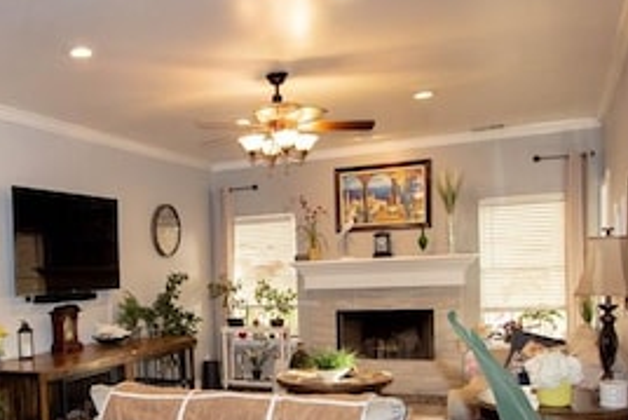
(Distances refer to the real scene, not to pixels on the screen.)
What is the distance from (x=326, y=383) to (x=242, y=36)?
7.84ft

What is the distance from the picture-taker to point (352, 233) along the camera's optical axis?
783 cm

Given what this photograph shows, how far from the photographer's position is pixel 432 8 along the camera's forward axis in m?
3.91

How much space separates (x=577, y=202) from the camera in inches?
283

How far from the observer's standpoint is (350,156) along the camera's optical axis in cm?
786

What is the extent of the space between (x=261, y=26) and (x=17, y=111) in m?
2.25

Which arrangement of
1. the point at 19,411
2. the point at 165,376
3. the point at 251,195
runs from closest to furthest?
the point at 19,411
the point at 165,376
the point at 251,195

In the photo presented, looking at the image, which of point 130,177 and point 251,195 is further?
point 251,195

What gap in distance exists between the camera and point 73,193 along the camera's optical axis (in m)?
5.71

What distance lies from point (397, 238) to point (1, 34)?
16.5ft

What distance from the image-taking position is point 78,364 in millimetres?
4562

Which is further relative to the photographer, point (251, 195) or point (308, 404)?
point (251, 195)

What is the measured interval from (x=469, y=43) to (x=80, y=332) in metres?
3.64

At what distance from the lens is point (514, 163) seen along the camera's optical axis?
7.51m

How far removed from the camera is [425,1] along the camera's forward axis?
380cm

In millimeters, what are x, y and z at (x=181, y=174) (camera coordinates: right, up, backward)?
(-1461, 383, -7669)

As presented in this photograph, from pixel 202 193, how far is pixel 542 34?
4.45 m

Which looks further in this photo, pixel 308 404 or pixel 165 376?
pixel 165 376

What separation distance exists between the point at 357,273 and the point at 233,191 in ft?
5.85

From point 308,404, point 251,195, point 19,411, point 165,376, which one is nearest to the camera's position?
point 308,404

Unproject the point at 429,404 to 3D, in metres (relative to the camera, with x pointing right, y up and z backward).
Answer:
(0.97, -1.71, -6.31)

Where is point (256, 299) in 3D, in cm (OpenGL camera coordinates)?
(-67, -103, -804)

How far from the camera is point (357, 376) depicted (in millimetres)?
5277
